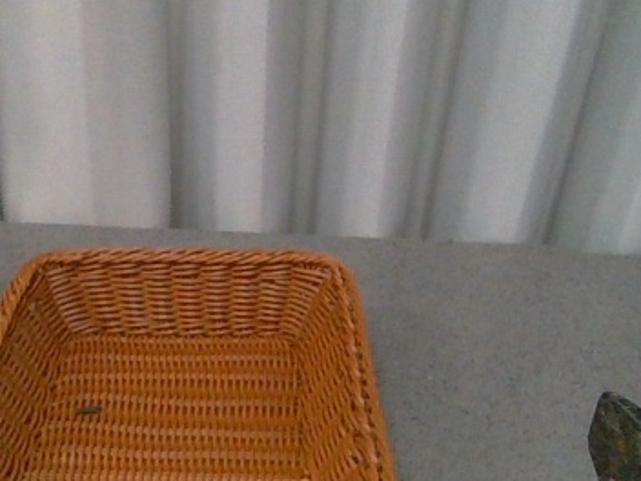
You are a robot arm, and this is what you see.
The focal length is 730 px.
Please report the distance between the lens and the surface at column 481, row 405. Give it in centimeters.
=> about 52.3 cm
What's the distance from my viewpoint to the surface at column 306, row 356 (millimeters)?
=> about 513 mm
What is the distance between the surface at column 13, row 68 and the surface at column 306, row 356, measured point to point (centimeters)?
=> about 36.8 cm
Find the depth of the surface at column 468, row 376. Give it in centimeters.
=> about 55.0 cm
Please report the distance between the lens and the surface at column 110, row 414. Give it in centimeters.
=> about 45.8 cm
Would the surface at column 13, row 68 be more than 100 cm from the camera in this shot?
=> no
